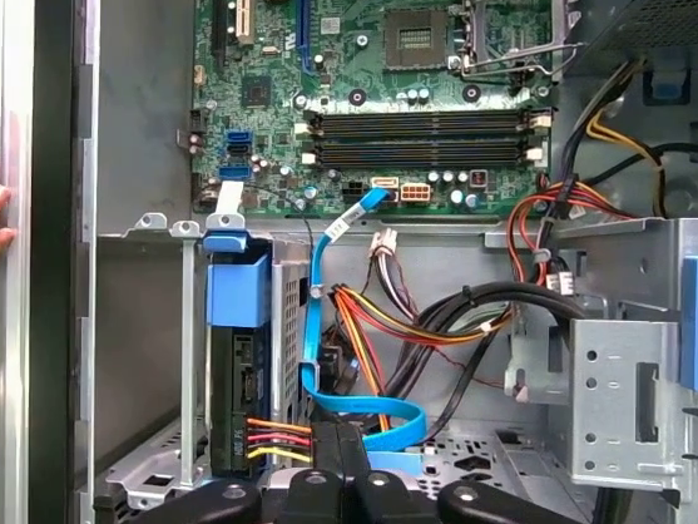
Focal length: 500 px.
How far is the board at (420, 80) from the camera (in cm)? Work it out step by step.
Physical span ~ 23.9 cm
Endpoints: (195, 79), (550, 82)
Span in pixels = sqrt((550 - 195)**2 + (82 - 79)**2) = 355 px
Distance = focal length * physical span / span in pixels = 500 * 23.9 / 355 = 33.7 cm
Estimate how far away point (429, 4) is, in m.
0.329
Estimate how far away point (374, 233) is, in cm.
34.6
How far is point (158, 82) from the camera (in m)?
0.317
